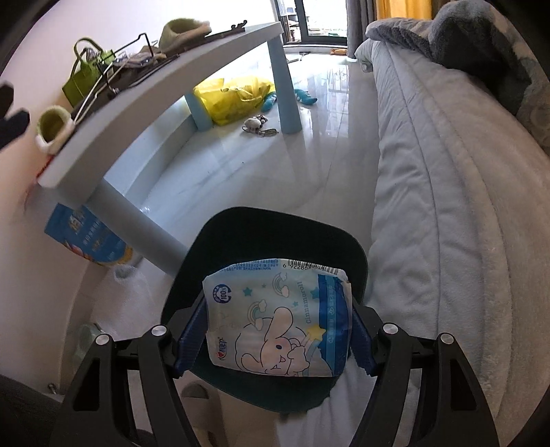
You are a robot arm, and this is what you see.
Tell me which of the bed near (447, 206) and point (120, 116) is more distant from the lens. Point (120, 116)
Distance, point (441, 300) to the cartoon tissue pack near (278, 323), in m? 0.094 meters
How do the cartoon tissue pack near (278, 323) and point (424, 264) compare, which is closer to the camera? The cartoon tissue pack near (278, 323)
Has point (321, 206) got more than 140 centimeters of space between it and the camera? Nope
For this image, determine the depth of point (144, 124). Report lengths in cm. 20.9 centimeters
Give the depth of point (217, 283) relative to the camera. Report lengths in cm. 10.4 centimeters
